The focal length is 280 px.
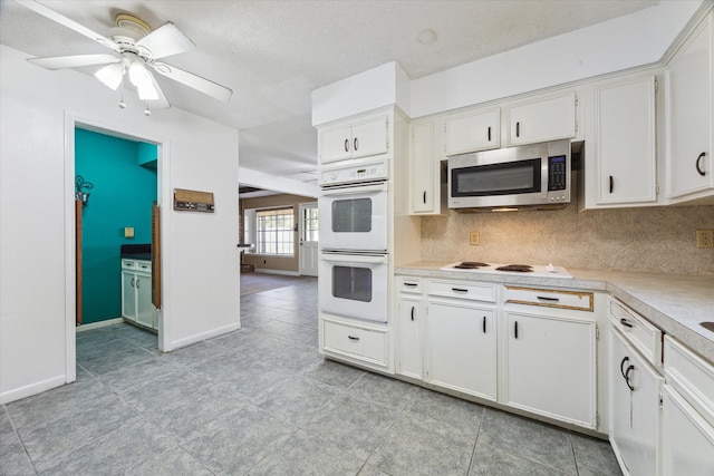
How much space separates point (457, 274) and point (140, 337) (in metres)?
3.66

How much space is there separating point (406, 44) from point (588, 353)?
2.32 meters

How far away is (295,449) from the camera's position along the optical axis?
1.56 m

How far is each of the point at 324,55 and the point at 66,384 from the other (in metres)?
3.29

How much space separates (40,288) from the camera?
2.16 metres

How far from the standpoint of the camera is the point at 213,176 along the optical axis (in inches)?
131

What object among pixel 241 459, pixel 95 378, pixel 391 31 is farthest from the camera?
pixel 95 378

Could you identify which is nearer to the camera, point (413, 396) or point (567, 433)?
point (567, 433)

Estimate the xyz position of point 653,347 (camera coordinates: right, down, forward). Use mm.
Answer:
(1101, 406, 1042)

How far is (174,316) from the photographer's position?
292 cm

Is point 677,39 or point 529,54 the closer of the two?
point 677,39

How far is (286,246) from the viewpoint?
28.7 ft

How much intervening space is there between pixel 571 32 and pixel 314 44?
1.77 m

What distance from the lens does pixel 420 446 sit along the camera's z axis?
158 centimetres

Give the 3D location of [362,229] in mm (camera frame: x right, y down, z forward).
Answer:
(43, -76, 2377)

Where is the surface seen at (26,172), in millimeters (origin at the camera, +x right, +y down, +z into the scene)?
(-2461, -490, 2086)

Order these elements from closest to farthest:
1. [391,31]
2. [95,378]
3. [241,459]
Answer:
[241,459] < [391,31] < [95,378]

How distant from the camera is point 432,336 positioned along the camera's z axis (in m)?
2.11

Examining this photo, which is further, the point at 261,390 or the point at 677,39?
the point at 261,390

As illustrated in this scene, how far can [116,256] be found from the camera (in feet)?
12.7

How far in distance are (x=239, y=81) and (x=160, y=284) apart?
2.14 metres

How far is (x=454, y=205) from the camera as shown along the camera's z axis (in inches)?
88.3

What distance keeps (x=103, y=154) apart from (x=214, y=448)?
403 cm
